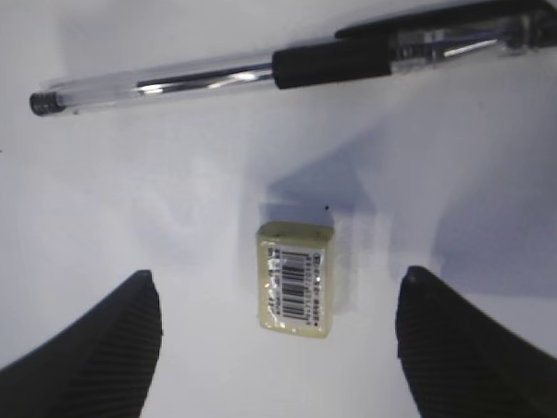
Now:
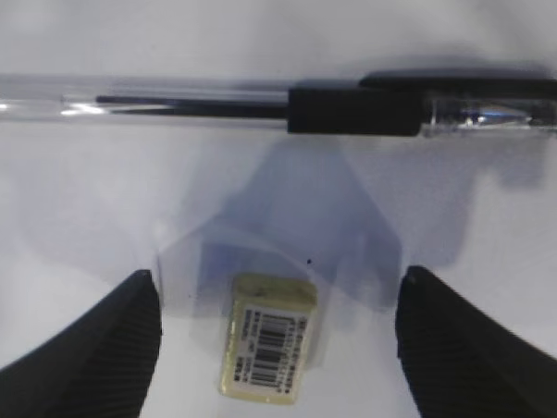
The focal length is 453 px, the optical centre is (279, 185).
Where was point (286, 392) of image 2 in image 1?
[315, 325]
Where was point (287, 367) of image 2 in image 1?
[311, 301]
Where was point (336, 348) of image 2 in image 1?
[366, 291]
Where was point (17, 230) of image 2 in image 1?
[107, 198]
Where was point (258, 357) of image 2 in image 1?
[285, 291]
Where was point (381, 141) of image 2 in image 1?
[370, 87]
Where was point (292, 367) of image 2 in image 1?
[316, 301]
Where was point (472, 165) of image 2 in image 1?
[463, 98]
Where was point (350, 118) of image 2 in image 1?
[326, 67]
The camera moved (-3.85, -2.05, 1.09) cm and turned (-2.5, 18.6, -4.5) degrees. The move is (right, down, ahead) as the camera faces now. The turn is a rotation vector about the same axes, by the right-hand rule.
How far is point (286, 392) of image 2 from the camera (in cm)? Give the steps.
Same point in image 1: (315, 325)
Lens distortion: small
With the camera's turn undone = (315, 325) rotated by (2.5, -18.6, 4.5) degrees = (155, 304)
Parallax in x = 155 - 286 = -131 px
Pixels from centre = 155 - 279 = -124 px
Depth = (focal length · move right - pixels from centre · move ahead) / parallax = (453 · (-3.85) - (-124) · 1.09) / (-131) = (-1744.05 - (-135.16)) / (-131) = -1608.89 / (-131) = 12.3 cm
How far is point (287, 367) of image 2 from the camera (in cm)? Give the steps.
Same point in image 1: (311, 301)
Lens distortion: small
With the camera's turn undone = (311, 301) rotated by (2.5, -18.6, 4.5) degrees = (153, 280)
Parallax in x = 153 - 287 = -134 px
Pixels from centre = 153 - 279 = -126 px
Depth = (focal length · move right - pixels from centre · move ahead) / parallax = (453 · (-3.85) - (-126) · 1.09) / (-134) = (-1744.05 - (-137.34)) / (-134) = -1606.71 / (-134) = 12.0 cm
